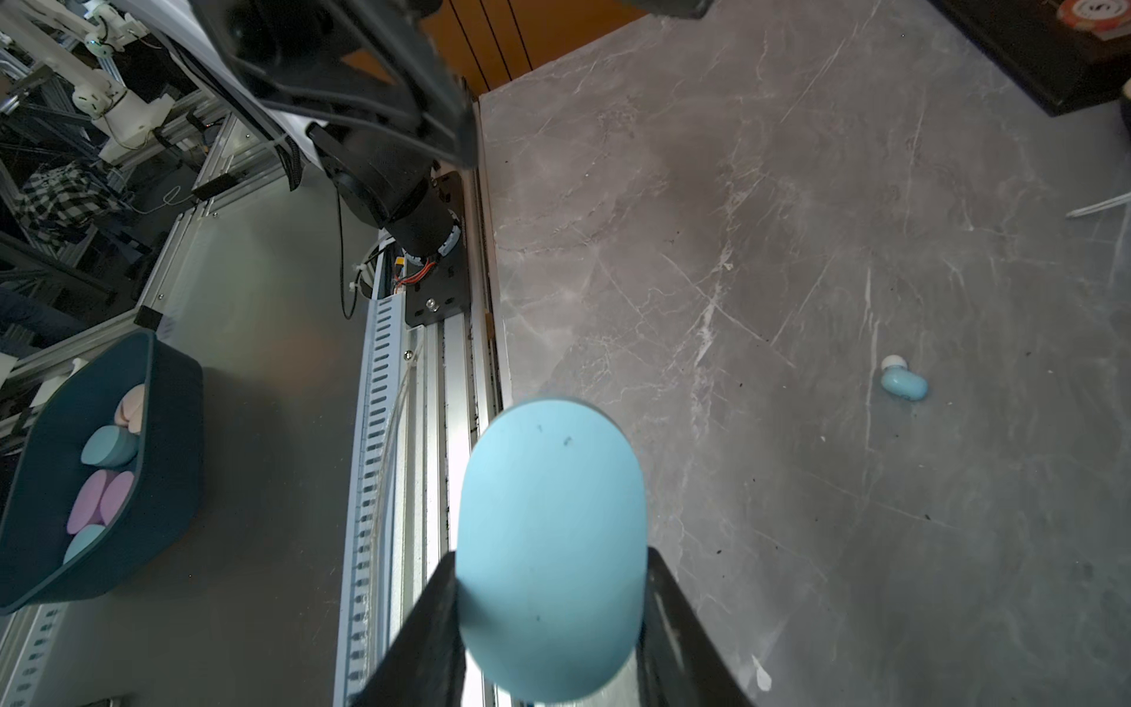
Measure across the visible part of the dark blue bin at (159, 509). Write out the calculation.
Actual size ≈ 24.8 cm
Opposite edges: (101, 355), (101, 594)
Size in the image = 594 − 355 = 239 px
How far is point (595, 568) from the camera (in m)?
0.078
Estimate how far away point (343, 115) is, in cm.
10.1
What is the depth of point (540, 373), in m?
0.331
